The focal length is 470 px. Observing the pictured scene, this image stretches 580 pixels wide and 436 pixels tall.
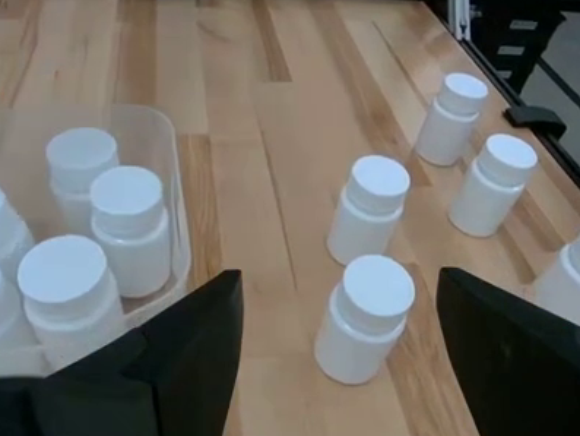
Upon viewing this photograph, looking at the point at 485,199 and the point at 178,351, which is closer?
the point at 178,351

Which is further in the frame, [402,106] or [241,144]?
[402,106]

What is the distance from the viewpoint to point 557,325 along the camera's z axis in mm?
73

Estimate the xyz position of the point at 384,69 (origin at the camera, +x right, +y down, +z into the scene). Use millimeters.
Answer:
(104, -162, 511)

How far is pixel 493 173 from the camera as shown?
1.036ft

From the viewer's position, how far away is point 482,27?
693 millimetres

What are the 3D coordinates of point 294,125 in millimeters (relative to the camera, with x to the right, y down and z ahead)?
(4, -83, 421)

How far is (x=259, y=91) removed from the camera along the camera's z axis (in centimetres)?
45.0

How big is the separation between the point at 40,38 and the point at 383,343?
440mm

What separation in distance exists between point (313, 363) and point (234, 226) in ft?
0.366

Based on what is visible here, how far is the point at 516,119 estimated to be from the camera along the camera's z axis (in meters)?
0.463

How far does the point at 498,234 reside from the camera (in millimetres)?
360

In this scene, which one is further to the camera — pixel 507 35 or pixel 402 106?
pixel 507 35

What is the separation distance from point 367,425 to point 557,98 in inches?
97.40

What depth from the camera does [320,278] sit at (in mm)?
311

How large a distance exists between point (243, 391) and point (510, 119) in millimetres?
381

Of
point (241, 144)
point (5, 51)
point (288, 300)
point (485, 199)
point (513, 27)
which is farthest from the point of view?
point (513, 27)

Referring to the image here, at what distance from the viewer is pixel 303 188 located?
1.203 ft

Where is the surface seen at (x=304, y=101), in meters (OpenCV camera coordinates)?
(0.014, -0.111, 0.448)

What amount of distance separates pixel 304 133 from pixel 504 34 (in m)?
0.480

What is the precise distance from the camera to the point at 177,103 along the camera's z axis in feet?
1.378

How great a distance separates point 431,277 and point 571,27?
3338 millimetres

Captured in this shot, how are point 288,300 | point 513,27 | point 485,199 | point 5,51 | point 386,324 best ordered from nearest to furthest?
point 386,324
point 288,300
point 485,199
point 5,51
point 513,27
